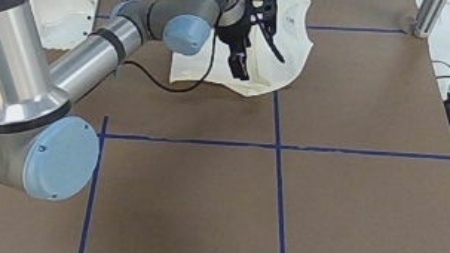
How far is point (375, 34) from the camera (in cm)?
144.9
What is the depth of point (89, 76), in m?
0.948
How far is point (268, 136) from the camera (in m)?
1.256
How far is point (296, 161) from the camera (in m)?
1.214
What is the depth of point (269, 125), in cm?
126.8
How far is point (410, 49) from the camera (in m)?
1.407
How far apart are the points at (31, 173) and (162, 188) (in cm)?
49.1
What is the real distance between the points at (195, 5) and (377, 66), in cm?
63.3
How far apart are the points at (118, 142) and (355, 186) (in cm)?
52.9
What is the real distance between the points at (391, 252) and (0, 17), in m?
0.847
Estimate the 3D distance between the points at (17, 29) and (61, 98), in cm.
10.7
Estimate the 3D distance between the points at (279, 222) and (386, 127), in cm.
36.8
